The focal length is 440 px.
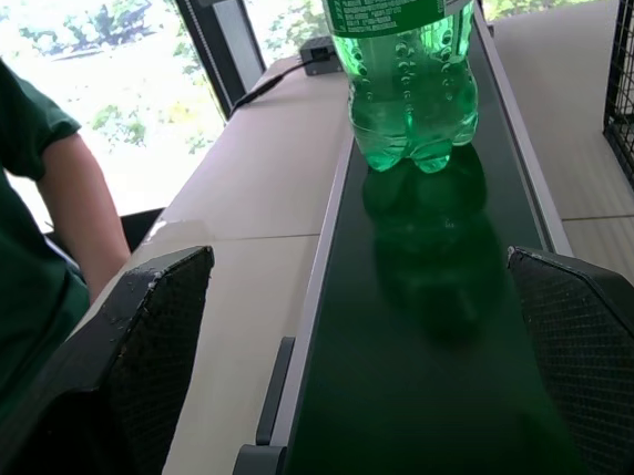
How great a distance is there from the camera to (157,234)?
39.5 cm

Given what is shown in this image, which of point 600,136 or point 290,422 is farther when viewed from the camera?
point 600,136

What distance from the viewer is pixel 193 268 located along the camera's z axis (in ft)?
0.286

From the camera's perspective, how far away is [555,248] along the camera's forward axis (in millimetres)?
158

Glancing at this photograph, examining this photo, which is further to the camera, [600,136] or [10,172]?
[10,172]

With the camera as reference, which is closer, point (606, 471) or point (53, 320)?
point (606, 471)

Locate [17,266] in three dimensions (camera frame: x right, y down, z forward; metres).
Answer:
(-0.354, 0.034, 0.515)

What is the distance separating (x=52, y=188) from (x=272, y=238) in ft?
1.318

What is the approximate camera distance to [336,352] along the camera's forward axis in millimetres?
155

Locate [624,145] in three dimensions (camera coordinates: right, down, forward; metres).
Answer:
(0.204, -0.061, 0.283)

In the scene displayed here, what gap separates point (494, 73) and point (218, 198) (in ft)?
0.817

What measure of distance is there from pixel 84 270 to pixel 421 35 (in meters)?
0.542

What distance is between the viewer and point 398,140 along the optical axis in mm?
218

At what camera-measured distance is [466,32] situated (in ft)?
0.627

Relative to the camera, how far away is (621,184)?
0.265m

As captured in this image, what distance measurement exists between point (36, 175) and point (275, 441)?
1.886 feet

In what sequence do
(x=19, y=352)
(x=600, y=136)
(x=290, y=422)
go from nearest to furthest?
1. (x=290, y=422)
2. (x=600, y=136)
3. (x=19, y=352)

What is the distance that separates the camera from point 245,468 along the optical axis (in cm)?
12.7

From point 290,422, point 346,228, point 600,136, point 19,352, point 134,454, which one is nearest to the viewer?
point 134,454

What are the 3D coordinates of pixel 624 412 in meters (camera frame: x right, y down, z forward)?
(0.045, 0.025, 0.063)

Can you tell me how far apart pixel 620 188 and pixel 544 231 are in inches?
5.44

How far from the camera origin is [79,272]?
0.612 meters

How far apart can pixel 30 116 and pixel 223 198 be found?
329 millimetres
